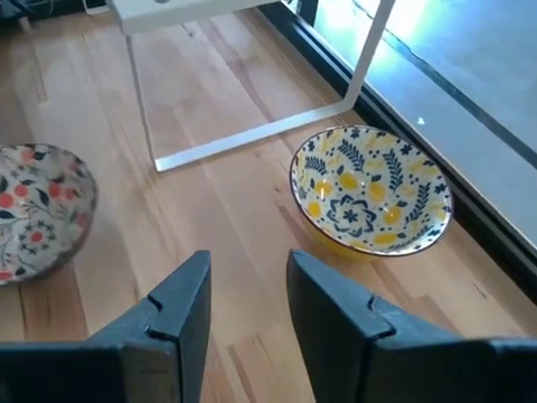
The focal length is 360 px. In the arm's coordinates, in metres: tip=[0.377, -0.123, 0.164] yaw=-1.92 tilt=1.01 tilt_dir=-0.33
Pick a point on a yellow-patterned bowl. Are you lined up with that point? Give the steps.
Yellow-patterned bowl: at (370, 202)
Spot straight below the gripper: (242, 383)
Gap right in the picture ~ 0.117 m
Gap up in the picture ~ 0.140 m
Picture right, in the arm's axes = (cos(yaw), sin(yaw)) = (cos(-1.92), sin(-1.92)) = (-0.342, -0.940)
Picture up, in the arm's axes = (-sin(yaw), cos(yaw)) = (0.940, -0.342)
Move = gap right * picture right + gap up * picture up = 0.117 * (-0.342, -0.940) + 0.140 * (0.940, -0.342) = (0.092, -0.158) m
New position = tip + move = (0.377, -0.123) + (0.092, -0.158) = (0.469, -0.281) m
Length of the move = sqrt(0.092**2 + (-0.158)**2) = 0.183 m
Lined up (within 0.02 m)? 0.183 >= 0.02, so no
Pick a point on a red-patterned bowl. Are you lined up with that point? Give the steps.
Red-patterned bowl: at (5, 213)
Spot straight below the gripper: (242, 383)
Gap right in the picture ~ -0.195 m
Gap up in the picture ~ 0.125 m
Picture right, in the arm's axes = (cos(yaw), sin(yaw)) = (cos(-1.92), sin(-1.92)) = (-0.342, -0.940)
Picture up, in the arm's axes = (-sin(yaw), cos(yaw)) = (0.940, -0.342)
Move = gap right * picture right + gap up * picture up = -0.195 * (-0.342, -0.940) + 0.125 * (0.940, -0.342) = (0.184, 0.141) m
New position = tip + move = (0.377, -0.123) + (0.184, 0.141) = (0.561, 0.018) m
Length of the move = sqrt(0.184**2 + 0.141**2) = 0.232 m
Lined up (within 0.02 m)? 0.232 >= 0.02, so no
